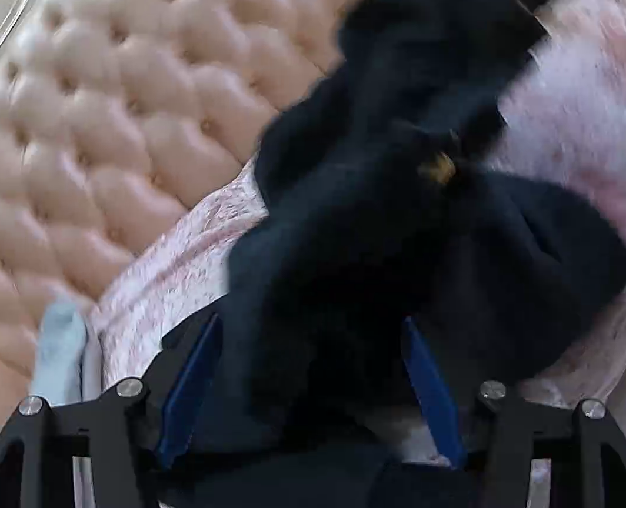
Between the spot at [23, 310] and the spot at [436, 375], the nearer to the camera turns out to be the spot at [436, 375].
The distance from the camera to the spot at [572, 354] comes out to 17.3 cm.
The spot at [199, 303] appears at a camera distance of 38.0 cm.
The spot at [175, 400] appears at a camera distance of 7.5 cm.
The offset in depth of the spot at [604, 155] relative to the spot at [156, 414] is 14.0 cm.
